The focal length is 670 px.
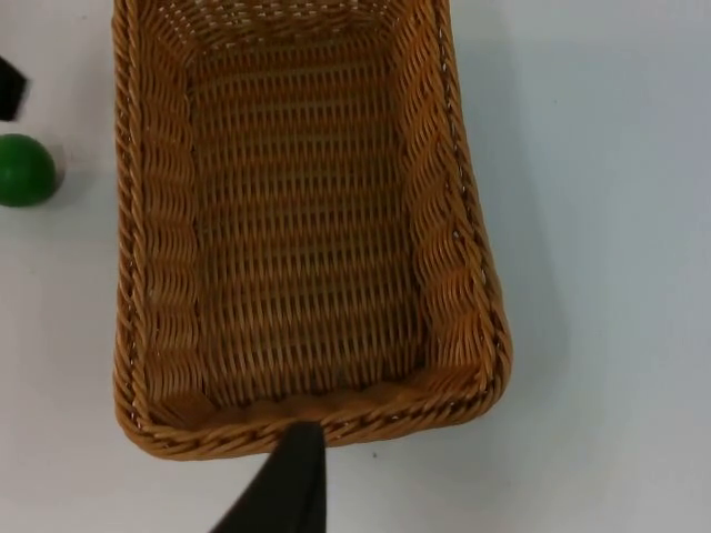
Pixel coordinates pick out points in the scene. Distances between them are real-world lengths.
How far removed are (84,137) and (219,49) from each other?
106 mm

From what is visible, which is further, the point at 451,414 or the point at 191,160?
the point at 191,160

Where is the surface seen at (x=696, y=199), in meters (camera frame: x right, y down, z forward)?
(0.214, -0.054, 0.429)

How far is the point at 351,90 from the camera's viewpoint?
44.7 centimetres

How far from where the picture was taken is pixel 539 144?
44.3cm

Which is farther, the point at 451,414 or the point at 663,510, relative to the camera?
the point at 663,510

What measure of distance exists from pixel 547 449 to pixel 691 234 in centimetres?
16.4

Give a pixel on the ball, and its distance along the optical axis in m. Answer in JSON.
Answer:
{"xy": [24, 169], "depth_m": 0.402}

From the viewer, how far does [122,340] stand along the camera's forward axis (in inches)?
12.93

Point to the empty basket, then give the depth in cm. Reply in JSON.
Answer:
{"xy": [138, 278], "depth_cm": 34.2}

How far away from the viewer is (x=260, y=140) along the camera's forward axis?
43.5 centimetres

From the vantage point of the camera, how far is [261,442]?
0.315 meters

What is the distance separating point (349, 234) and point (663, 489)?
22.7 centimetres

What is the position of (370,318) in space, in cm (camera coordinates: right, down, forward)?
(1.0, 1.9, 39.8)

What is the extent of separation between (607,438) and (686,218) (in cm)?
14.9

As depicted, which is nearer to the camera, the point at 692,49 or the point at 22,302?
the point at 22,302

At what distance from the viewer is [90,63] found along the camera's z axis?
468 mm

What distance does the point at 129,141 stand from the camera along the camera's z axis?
36.7 centimetres

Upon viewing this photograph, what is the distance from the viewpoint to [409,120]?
1.366 feet
